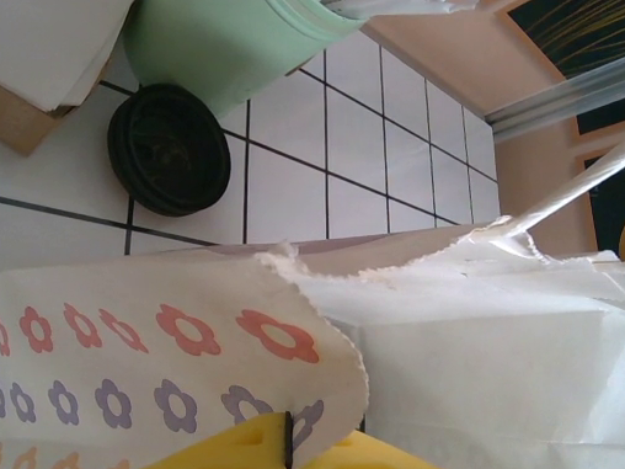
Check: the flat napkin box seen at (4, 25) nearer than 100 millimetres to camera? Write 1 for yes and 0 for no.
0
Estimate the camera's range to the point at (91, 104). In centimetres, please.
32.8 centimetres
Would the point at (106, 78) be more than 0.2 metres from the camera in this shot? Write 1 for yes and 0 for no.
1
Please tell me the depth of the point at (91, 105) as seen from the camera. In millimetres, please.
328 millimetres
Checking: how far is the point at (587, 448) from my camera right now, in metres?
0.205 metres
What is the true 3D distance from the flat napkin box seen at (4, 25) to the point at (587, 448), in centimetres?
34.7 centimetres
